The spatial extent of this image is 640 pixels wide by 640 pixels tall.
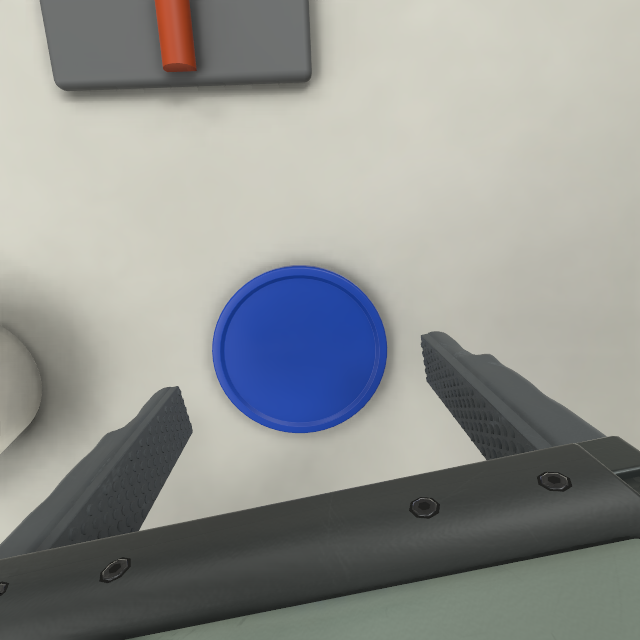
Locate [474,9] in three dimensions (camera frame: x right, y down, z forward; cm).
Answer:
(8.0, -16.0, 20.6)

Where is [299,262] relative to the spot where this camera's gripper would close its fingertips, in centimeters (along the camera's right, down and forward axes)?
(-0.5, -6.3, 5.0)

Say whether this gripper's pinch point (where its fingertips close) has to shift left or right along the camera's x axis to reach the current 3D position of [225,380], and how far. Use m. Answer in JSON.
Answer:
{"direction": "left", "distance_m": 0.049}

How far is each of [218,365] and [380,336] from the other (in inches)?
3.84

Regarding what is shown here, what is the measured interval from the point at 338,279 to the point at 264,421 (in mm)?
99

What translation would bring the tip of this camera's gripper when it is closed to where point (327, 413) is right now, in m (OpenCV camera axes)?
(0.012, 0.029, 0.065)

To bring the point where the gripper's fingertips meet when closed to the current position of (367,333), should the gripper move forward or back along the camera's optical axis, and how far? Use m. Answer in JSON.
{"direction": "forward", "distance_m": 0.054}

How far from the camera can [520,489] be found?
63mm

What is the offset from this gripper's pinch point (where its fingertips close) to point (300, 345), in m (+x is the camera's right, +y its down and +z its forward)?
(-0.004, -0.014, 0.054)

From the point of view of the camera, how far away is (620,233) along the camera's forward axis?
23.6 cm

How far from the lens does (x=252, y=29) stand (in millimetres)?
196

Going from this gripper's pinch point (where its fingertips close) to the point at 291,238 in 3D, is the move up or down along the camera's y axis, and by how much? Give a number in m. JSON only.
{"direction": "up", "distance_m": 0.076}

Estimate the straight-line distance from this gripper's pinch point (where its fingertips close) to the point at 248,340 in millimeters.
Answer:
66

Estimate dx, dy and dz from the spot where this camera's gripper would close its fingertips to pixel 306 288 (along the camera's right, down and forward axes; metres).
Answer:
(-0.001, -0.047, 0.047)

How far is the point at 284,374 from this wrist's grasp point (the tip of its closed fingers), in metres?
0.06

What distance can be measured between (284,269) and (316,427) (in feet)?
0.33

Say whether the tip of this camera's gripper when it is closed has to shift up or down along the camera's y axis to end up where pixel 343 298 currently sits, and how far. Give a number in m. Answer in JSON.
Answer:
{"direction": "up", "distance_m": 0.042}

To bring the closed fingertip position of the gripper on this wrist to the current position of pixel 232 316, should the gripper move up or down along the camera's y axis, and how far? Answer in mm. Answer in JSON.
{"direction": "up", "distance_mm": 31}

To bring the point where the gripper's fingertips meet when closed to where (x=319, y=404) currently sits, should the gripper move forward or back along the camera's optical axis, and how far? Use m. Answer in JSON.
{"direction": "forward", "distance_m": 0.064}

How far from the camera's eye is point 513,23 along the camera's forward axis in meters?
0.21
